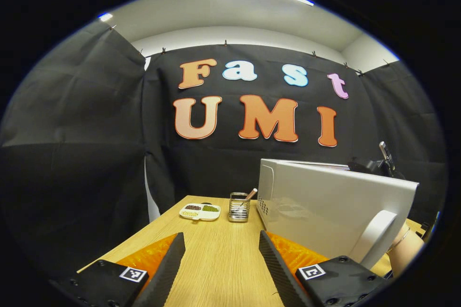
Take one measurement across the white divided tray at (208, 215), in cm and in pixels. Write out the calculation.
Actual size: about 16.2 cm
Edge pixels: (180, 210), (220, 213)
Size in pixels = sqrt((220 - 180)^2 + (213 - 210)^2) = 40 px
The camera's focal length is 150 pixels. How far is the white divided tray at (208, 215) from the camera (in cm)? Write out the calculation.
Distance = focal length * actual size / size in pixels = 150 * 16.2 / 40 = 60.8 cm
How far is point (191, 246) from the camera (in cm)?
35.0
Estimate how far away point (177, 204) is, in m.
0.704
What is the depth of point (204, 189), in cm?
95.4
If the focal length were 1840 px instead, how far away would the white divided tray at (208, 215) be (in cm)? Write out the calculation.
Distance = focal length * actual size / size in pixels = 1840 * 16.2 / 40 = 745.2 cm
